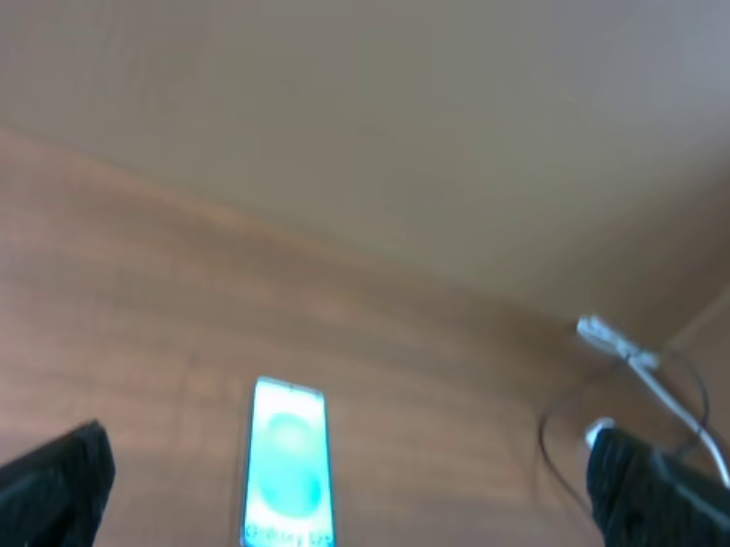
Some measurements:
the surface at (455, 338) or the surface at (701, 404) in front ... the surface at (455, 338)
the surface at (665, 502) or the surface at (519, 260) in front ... the surface at (665, 502)
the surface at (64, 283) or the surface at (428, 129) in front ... the surface at (64, 283)
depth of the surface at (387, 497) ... 41.5 centimeters
